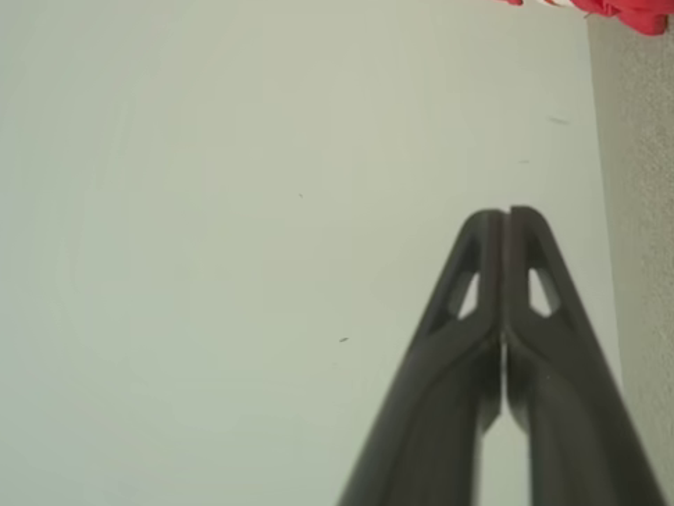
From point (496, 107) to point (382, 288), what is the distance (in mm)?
195

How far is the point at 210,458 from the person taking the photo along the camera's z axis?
74.9 cm

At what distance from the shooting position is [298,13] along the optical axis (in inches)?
20.12

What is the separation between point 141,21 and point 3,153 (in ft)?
0.488

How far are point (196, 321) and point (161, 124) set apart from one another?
0.182 metres

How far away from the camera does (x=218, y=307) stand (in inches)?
25.66

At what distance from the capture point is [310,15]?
20.14 inches

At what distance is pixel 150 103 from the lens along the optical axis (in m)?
0.556

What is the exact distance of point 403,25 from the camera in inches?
20.09

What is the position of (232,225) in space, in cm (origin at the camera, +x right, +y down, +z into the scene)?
(-8.2, -2.4, 61.0)

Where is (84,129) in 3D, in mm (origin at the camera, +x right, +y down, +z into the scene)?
(-183, -94, 570)

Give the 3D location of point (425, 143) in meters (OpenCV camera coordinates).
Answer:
(0.071, -0.088, 0.561)

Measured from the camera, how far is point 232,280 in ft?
2.089

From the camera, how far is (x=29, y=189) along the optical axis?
0.597 metres

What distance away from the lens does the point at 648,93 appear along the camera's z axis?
232 millimetres

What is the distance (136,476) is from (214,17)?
46.5 centimetres
